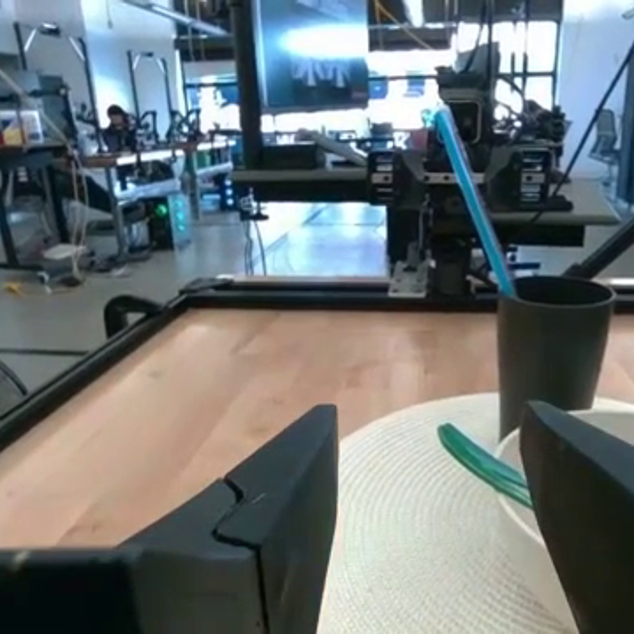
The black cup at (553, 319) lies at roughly 355 mm from the camera.
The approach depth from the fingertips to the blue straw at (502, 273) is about 275 mm.
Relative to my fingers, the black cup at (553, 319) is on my right.
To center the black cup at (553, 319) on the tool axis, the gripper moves 102 mm to the right and 64 mm down.
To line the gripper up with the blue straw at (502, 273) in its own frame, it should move 76 mm to the right and 44 mm down.
